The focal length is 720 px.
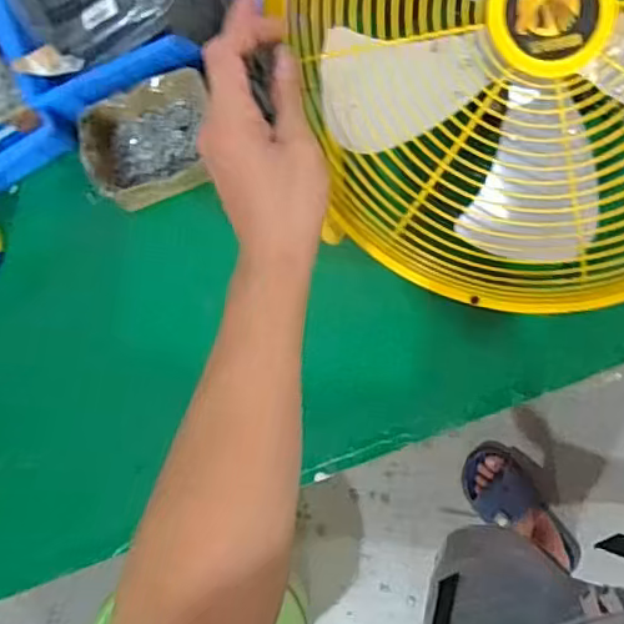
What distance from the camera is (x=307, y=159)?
1.433 feet

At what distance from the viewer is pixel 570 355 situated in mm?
706

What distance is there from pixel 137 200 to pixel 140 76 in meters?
0.127

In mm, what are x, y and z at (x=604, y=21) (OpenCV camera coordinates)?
(188, -186, 431)

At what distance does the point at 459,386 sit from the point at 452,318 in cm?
7.1

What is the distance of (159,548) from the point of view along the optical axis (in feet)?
1.263

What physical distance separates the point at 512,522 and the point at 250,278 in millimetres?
1008

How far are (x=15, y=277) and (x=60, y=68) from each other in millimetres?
233

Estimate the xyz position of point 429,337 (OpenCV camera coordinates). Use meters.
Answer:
(0.129, 0.027, 0.746)

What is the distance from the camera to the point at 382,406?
2.439 feet

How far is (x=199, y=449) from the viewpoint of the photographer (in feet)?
1.350

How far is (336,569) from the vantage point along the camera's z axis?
4.684 feet

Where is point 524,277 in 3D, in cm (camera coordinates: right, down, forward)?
(15.6, -2.5, 50.0)

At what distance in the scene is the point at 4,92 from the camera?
824 mm

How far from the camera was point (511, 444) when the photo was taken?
1365 mm

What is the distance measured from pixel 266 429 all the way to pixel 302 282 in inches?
3.66

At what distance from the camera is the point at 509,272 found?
502mm

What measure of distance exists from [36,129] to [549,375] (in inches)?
23.09
